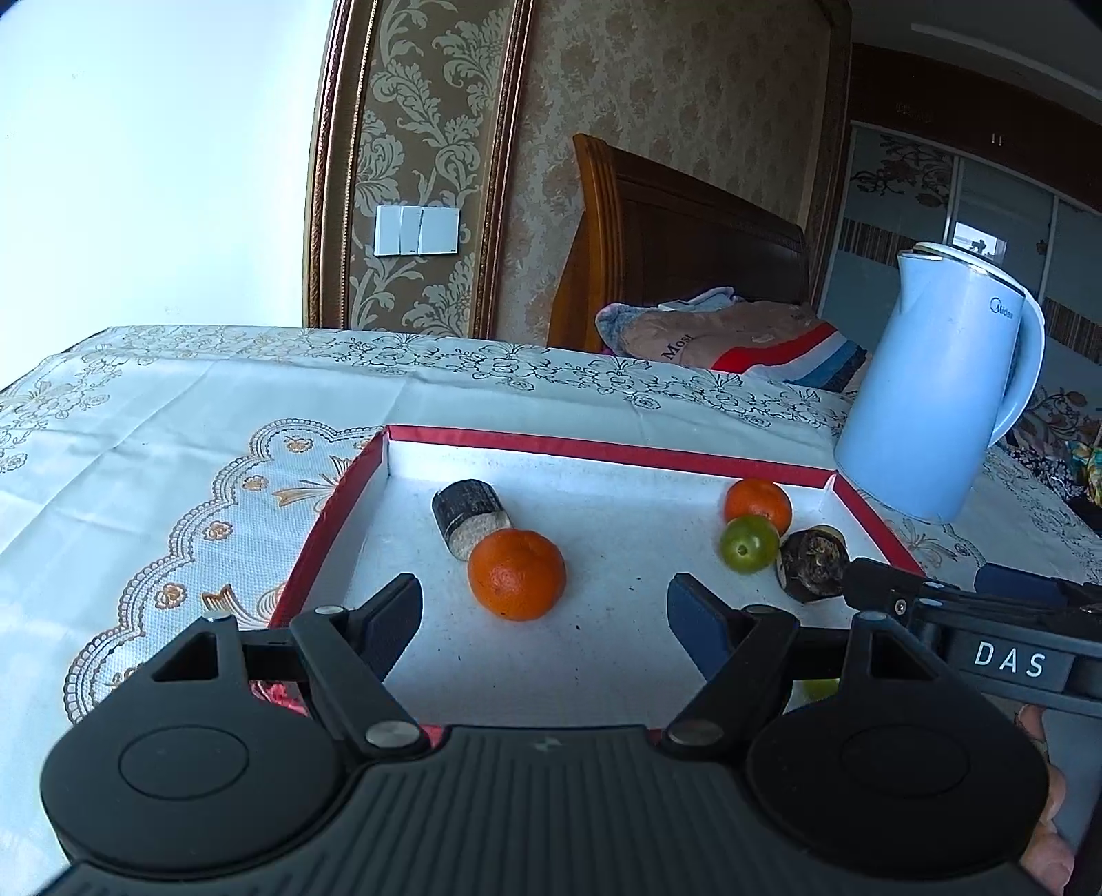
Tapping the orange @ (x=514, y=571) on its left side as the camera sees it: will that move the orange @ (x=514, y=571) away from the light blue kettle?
no

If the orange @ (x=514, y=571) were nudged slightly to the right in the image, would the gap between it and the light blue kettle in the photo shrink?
yes

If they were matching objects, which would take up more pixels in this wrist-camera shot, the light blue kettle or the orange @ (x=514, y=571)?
the orange

